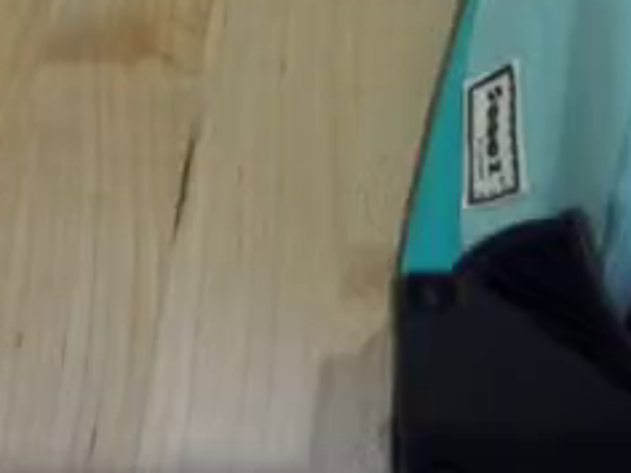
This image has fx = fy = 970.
What is the distance between the camera and the point at (188, 308)? 25.5 centimetres
Determine the additional camera distance of the point at (183, 118) over the point at (616, 428). 16.2 centimetres
From where the camera is, is the point at (402, 257) the more distant one compared to the point at (501, 458)? yes
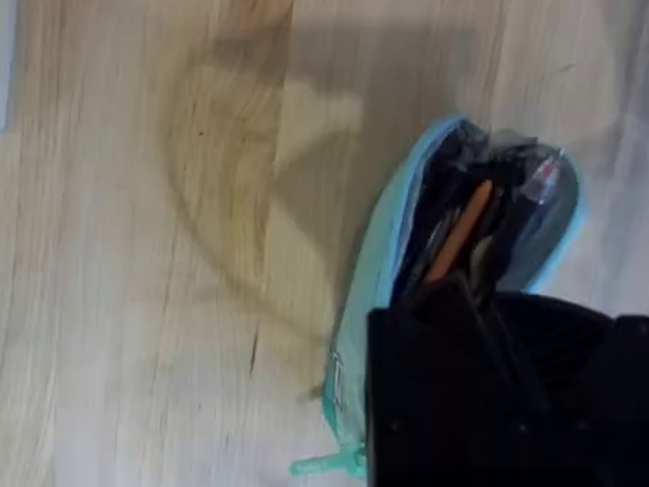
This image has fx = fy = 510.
What is the distance between the camera and the point at (45, 343)? 37.8 centimetres
Determine the additional camera distance of the point at (23, 424) over the point at (342, 342). 6.2 centimetres
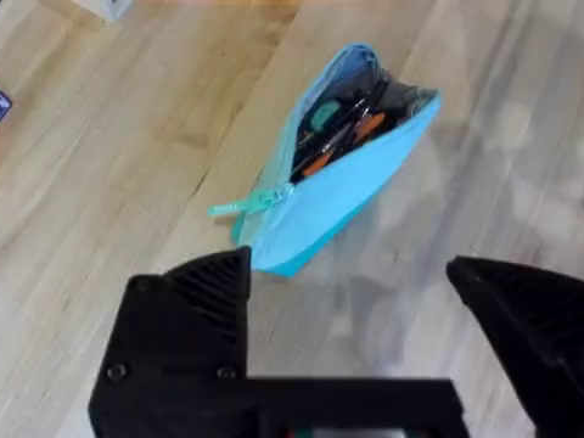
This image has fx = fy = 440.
What is the distance between the camera and the point at (16, 43)? 47.8 centimetres
